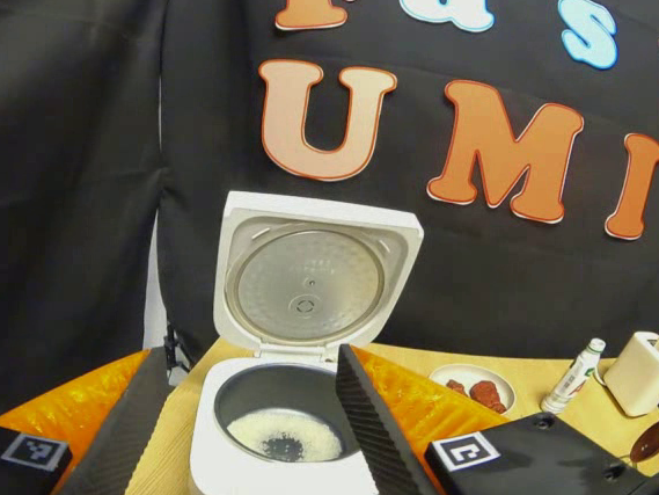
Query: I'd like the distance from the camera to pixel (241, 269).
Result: 16.9 in
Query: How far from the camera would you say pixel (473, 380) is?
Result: 28.6 in
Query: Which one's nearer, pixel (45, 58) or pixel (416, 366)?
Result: Pixel (45, 58)
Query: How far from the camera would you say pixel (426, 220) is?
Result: 34.1 in
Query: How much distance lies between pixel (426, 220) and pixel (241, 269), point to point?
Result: 22.1 in
